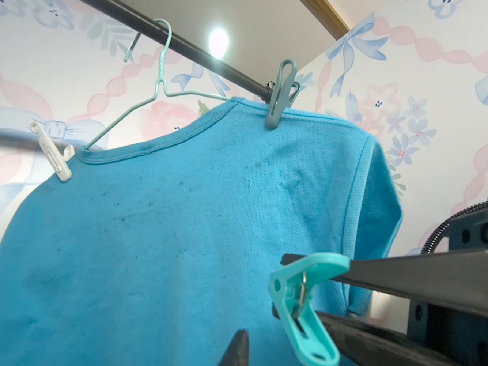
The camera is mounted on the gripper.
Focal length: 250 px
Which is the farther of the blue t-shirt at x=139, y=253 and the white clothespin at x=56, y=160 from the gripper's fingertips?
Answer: The white clothespin
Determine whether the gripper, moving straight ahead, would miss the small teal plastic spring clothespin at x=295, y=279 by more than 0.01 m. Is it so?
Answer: Yes
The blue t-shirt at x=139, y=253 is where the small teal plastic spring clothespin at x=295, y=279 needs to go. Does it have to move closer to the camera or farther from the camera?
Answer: Farther
